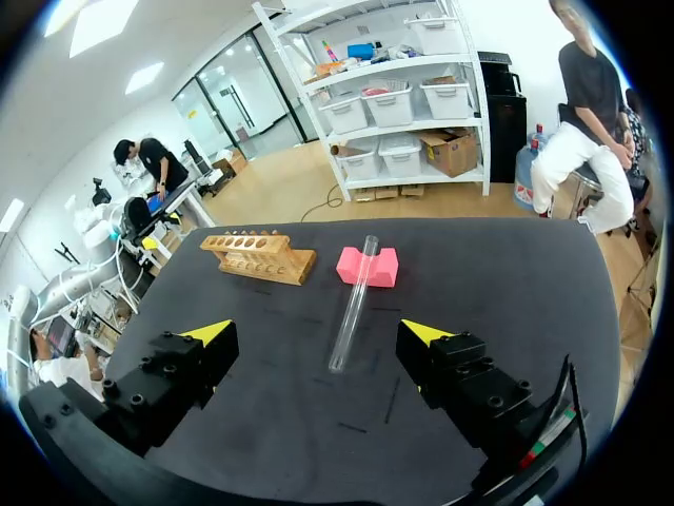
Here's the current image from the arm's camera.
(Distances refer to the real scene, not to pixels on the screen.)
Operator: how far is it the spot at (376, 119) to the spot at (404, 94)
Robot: 0.26 metres
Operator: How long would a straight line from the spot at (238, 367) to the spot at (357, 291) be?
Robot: 0.22 metres
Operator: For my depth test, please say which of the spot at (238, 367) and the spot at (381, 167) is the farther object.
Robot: the spot at (381, 167)
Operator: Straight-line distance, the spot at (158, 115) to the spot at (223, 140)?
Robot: 1.70 metres
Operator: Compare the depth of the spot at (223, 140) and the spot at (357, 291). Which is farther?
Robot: the spot at (223, 140)
